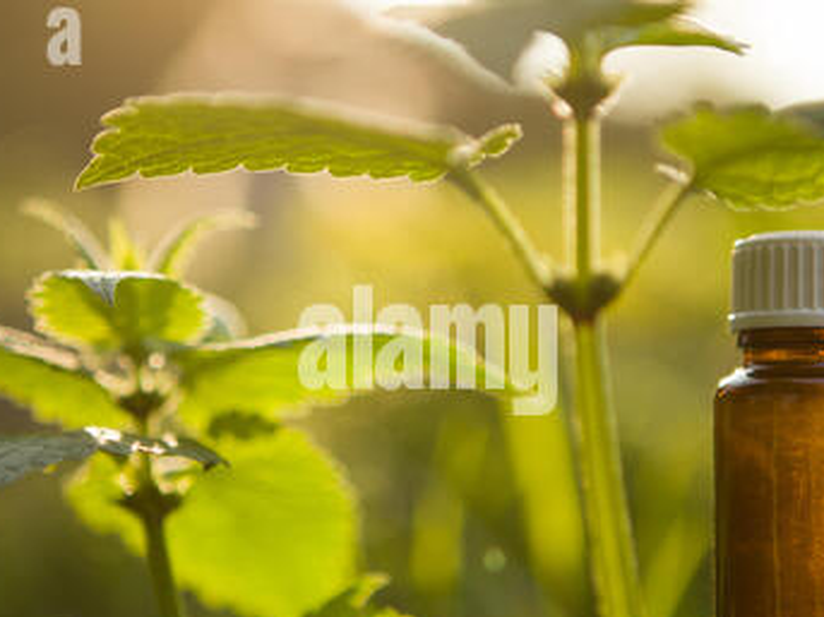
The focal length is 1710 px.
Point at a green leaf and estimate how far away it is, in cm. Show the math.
Pixel: (275, 142)
Opposite edges: (97, 138), (510, 142)
Size in the image = sqrt((510 - 97)^2 + (142 - 138)^2) = 413 px
Actual size ≈ 6.0 cm
Distance = focal length * actual size / size in the image = 1710 * 6.0 / 413 = 24.8 cm
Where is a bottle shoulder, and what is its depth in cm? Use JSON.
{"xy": [805, 380], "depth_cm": 25.3}
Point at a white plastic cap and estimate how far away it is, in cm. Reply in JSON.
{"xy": [803, 282], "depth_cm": 24.5}
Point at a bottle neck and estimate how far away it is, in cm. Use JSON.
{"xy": [805, 346], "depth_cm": 25.6}
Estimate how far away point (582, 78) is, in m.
0.256
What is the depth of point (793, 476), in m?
0.252
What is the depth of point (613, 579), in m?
0.264
